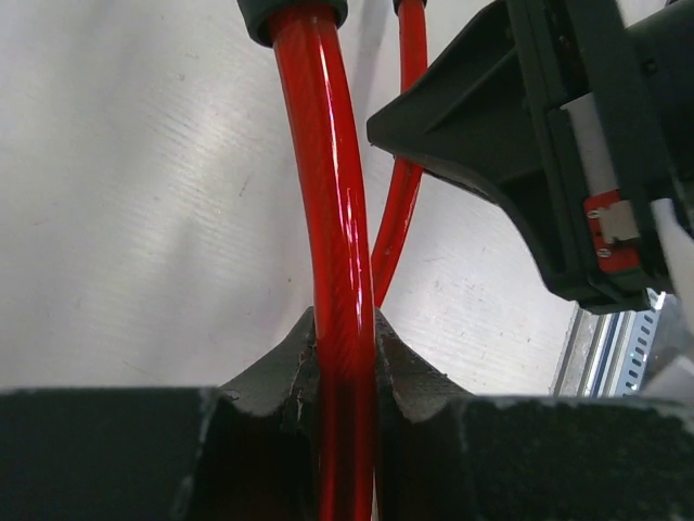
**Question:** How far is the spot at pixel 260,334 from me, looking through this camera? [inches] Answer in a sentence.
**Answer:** The camera is separated from the spot at pixel 260,334 by 8.3 inches.

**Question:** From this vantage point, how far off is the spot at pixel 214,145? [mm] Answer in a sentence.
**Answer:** The spot at pixel 214,145 is at a depth of 197 millimetres.

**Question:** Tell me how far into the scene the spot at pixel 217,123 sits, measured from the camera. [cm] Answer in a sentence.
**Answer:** Measured from the camera, the spot at pixel 217,123 is 19.7 centimetres away.

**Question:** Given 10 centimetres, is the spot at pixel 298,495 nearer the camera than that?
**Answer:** yes

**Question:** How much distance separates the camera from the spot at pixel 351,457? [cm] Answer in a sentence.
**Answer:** In camera coordinates, the spot at pixel 351,457 has a depth of 8.8 centimetres.

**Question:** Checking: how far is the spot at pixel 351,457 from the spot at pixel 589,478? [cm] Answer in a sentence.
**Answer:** The real-world distance between the spot at pixel 351,457 and the spot at pixel 589,478 is approximately 6.5 centimetres.

